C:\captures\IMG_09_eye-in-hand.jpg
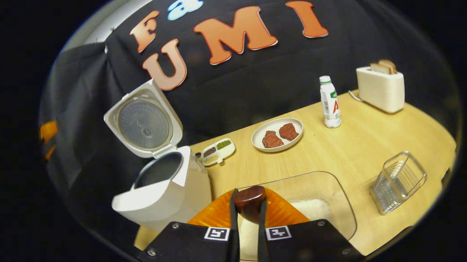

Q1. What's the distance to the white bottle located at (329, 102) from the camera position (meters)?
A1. About 0.358m.

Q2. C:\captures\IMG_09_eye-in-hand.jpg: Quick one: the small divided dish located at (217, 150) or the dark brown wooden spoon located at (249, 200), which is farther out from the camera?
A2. The small divided dish.

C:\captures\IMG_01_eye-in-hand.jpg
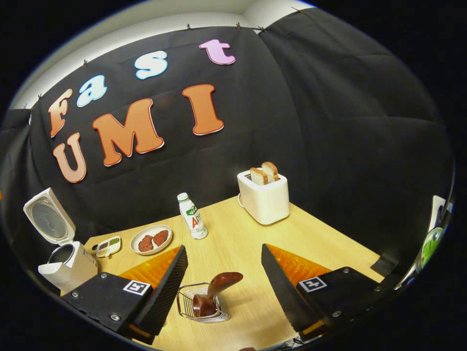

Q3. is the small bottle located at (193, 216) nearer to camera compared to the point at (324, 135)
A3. Yes.

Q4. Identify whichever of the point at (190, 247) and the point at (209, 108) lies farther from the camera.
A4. The point at (209, 108).

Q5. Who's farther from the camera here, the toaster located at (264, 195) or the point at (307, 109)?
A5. The point at (307, 109).

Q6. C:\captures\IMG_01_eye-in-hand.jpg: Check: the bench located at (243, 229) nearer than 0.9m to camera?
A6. Yes.

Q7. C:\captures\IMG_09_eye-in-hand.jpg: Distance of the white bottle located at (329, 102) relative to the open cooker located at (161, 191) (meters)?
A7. About 0.498m.

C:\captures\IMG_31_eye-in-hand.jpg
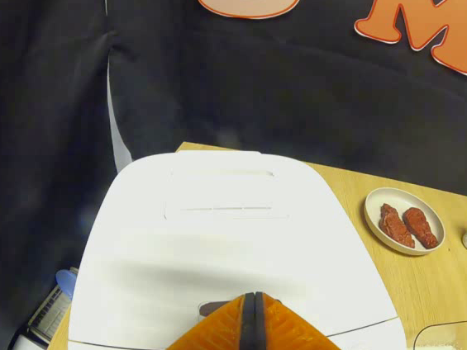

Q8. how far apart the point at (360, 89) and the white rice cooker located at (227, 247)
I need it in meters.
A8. About 0.574m.

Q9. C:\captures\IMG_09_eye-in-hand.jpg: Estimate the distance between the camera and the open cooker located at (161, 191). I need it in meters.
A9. About 0.195m.

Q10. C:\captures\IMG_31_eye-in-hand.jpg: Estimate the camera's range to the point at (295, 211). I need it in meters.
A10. About 0.251m.

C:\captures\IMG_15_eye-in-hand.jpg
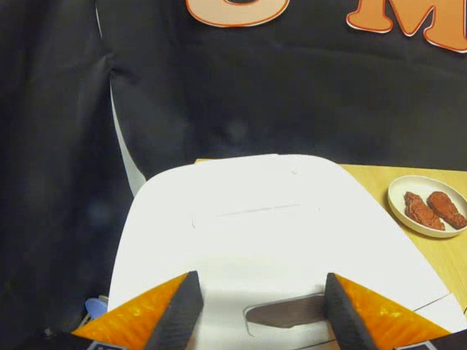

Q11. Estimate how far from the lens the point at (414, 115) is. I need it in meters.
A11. About 0.572m.

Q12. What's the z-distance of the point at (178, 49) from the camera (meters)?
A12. About 0.658m.

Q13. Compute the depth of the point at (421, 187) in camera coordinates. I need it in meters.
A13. About 0.502m.

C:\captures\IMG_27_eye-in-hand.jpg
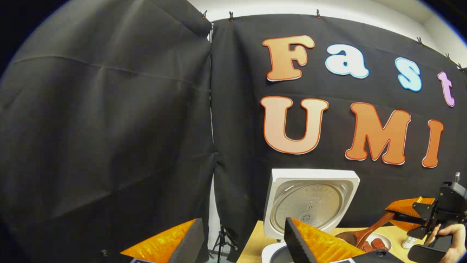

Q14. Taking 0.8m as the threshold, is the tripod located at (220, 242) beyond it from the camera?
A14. Yes.

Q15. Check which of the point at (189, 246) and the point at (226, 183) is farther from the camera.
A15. The point at (226, 183).

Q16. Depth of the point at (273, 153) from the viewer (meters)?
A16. About 0.866m.

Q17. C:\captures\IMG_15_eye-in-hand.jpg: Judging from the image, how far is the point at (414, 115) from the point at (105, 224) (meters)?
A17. About 1.041m.

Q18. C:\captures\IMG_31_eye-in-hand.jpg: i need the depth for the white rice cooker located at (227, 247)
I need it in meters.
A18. About 0.214m.

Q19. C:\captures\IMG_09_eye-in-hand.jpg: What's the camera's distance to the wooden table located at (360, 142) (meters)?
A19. About 0.281m.

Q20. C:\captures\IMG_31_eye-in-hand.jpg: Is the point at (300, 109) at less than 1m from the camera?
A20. Yes.

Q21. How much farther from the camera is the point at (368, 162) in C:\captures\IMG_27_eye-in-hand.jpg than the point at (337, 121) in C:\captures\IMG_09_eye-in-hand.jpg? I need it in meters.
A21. 0.256m.

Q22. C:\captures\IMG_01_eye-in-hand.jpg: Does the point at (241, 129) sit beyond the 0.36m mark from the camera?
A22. Yes.

